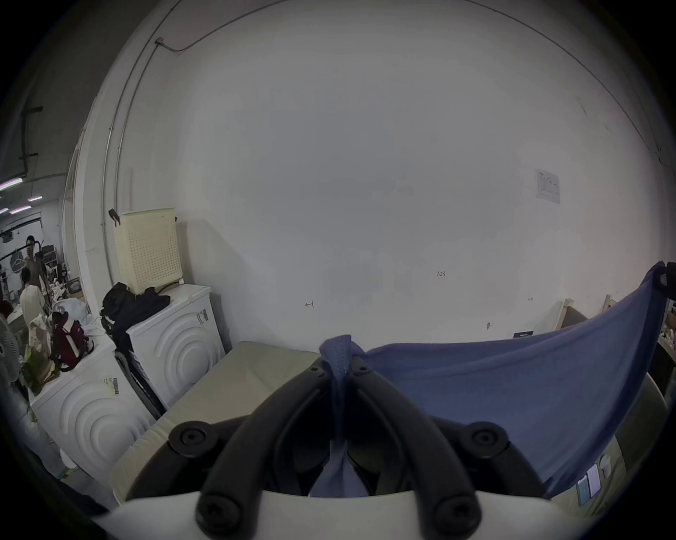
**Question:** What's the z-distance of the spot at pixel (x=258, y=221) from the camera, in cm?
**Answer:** 96.8 centimetres

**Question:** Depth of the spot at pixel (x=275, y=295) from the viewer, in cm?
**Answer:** 105.2 centimetres

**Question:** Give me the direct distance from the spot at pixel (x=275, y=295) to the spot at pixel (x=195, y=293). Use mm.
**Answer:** 459 millimetres

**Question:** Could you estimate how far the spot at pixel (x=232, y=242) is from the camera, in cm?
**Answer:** 103.0 centimetres

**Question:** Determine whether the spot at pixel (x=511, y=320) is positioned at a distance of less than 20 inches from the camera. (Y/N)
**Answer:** N

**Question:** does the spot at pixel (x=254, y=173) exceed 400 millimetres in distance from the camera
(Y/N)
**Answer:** Y

